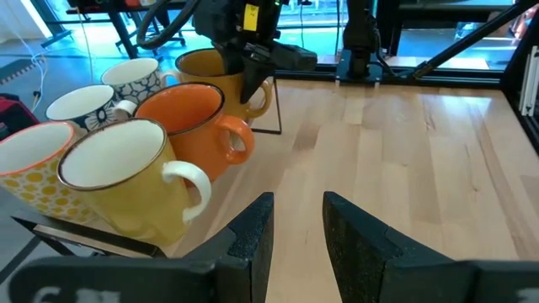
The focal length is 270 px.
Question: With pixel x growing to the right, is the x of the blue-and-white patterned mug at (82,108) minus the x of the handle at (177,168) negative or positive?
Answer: Negative

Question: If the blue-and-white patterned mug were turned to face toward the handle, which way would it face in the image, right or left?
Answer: Right

